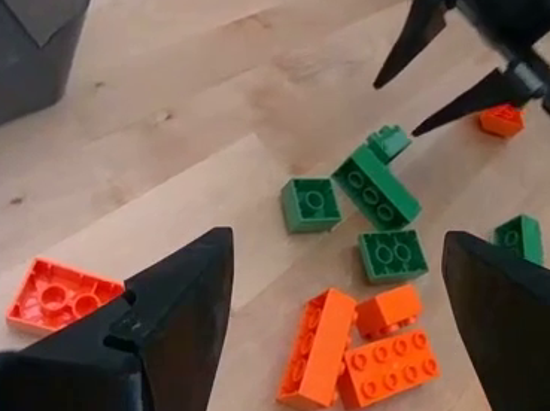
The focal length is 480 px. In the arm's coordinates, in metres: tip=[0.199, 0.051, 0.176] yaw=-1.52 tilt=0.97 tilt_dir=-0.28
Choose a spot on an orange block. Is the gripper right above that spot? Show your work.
Orange block: pixel (315, 367)
Going straight down, the gripper lands at: (159, 379)
Error right in the image ~ 0.077 m
Error up in the image ~ 0.006 m
Image right, in the arm's axes = (cos(yaw), sin(yaw)) = (cos(-1.52), sin(-1.52)) = (0.051, -0.999)
Image up, in the arm's axes = (-sin(yaw), cos(yaw)) = (0.999, 0.051)
Move = error right * image right + error up * image up = 0.077 * (0.051, -0.999) + 0.006 * (0.999, 0.051) = (0.010, -0.077) m
New position = tip + move = (0.199, 0.051) + (0.010, -0.077) = (0.209, -0.026) m
Length of the move = sqrt(0.010**2 + (-0.077)**2) = 0.078 m
Lined up (within 0.02 m)? 0.078 >= 0.02, so no
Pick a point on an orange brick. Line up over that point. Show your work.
Orange brick: pixel (388, 311)
Going straight down, the gripper lands at: (159, 379)
Error right in the image ~ 0.127 m
Error up in the image ~ 0.042 m
Image right, in the arm's axes = (cos(yaw), sin(yaw)) = (cos(-1.52), sin(-1.52)) = (0.051, -0.999)
Image up, in the arm's axes = (-sin(yaw), cos(yaw)) = (0.999, 0.051)
Move = error right * image right + error up * image up = 0.127 * (0.051, -0.999) + 0.042 * (0.999, 0.051) = (0.048, -0.125) m
New position = tip + move = (0.199, 0.051) + (0.048, -0.125) = (0.247, -0.074) m
Length of the move = sqrt(0.048**2 + (-0.125)**2) = 0.134 m
Lined up before moving (within 0.02 m)? 0.134 >= 0.02, so no
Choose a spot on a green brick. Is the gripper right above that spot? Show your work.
Green brick: pixel (379, 192)
Going straight down, the gripper lands at: (159, 379)
Error right in the image ~ 0.134 m
Error up in the image ~ 0.130 m
Image right, in the arm's axes = (cos(yaw), sin(yaw)) = (cos(-1.52), sin(-1.52)) = (0.051, -0.999)
Image up, in the arm's axes = (-sin(yaw), cos(yaw)) = (0.999, 0.051)
Move = error right * image right + error up * image up = 0.134 * (0.051, -0.999) + 0.130 * (0.999, 0.051) = (0.137, -0.127) m
New position = tip + move = (0.199, 0.051) + (0.137, -0.127) = (0.336, -0.076) m
Length of the move = sqrt(0.137**2 + (-0.127)**2) = 0.187 m
Lined up (within 0.02 m)? 0.187 >= 0.02, so no
